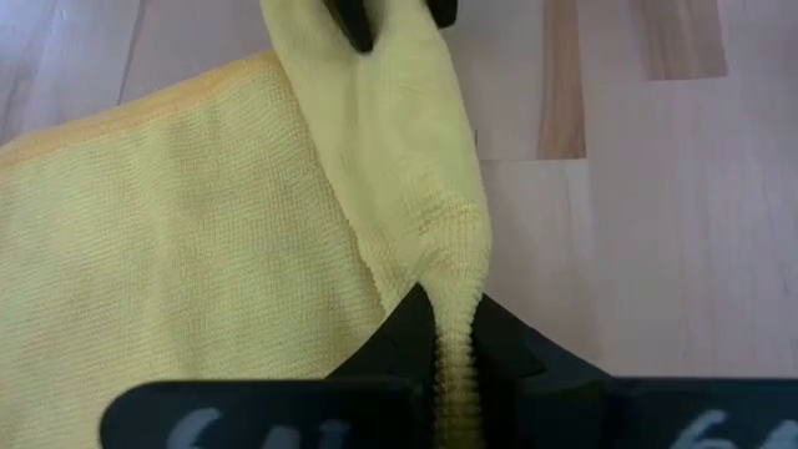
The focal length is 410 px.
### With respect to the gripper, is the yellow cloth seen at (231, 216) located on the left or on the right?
Left.

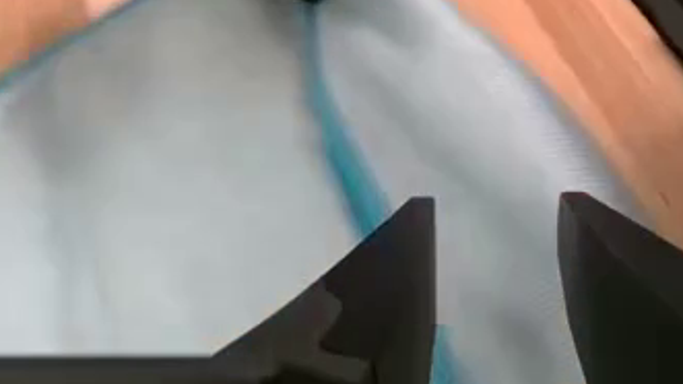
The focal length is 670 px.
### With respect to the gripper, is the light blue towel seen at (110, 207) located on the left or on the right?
Left.

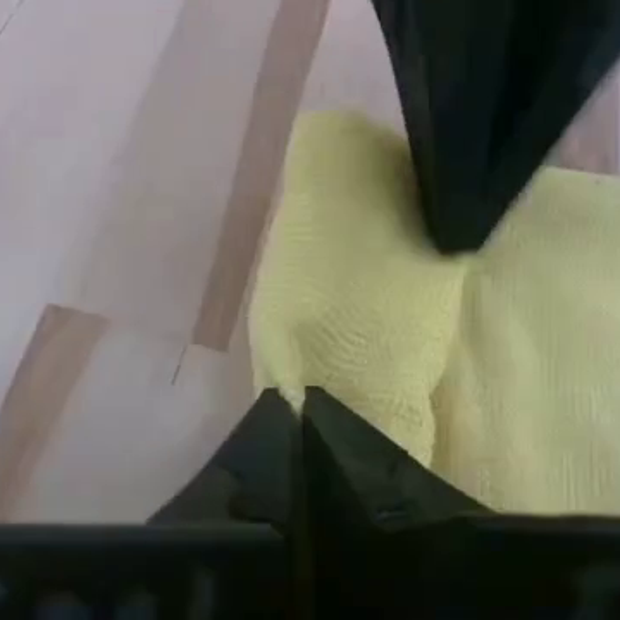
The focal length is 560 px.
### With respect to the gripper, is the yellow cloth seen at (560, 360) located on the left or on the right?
Right.

